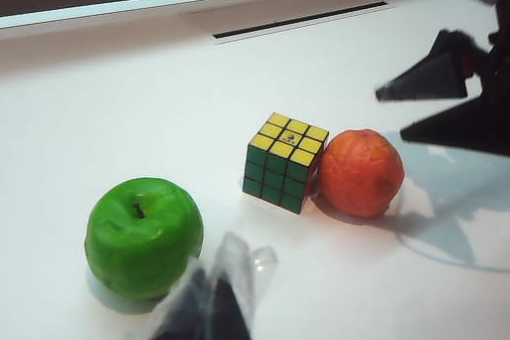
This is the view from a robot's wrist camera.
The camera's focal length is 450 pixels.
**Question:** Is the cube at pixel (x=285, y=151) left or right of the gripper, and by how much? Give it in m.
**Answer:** 0.035 right

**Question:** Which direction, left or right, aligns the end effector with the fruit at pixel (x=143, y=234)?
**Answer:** left

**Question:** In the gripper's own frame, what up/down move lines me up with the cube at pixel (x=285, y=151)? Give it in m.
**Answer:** 0.138 down

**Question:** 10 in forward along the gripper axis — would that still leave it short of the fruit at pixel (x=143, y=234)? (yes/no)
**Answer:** no

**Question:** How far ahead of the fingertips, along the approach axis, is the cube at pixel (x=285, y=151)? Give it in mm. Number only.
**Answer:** 252

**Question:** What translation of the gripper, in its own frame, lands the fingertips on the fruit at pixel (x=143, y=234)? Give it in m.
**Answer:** 0.061 left / 0.128 down / 0.146 forward

